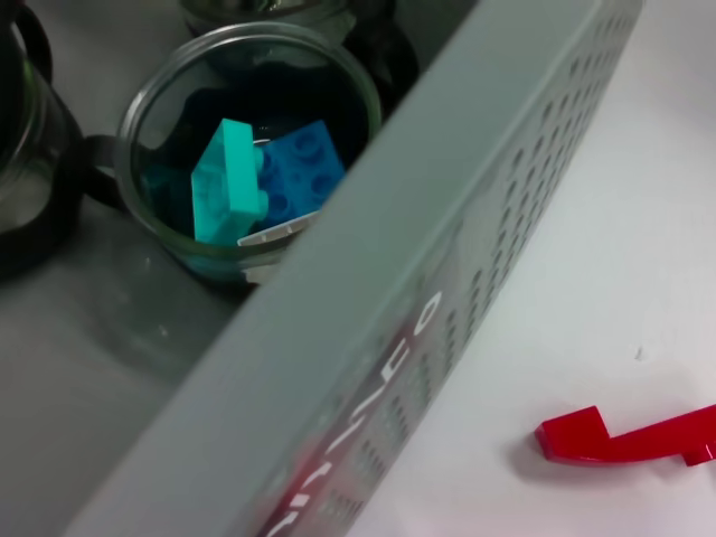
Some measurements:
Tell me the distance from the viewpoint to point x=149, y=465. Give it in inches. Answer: Roughly 2.1 in.
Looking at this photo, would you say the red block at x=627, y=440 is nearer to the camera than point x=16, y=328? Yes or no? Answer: Yes.
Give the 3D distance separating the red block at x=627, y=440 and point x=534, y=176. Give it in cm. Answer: Roughly 8.9 cm.
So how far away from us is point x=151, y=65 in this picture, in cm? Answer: Roughly 26.2 cm.
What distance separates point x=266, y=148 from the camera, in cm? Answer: Roughly 21.8 cm.
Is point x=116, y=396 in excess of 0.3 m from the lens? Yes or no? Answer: No.
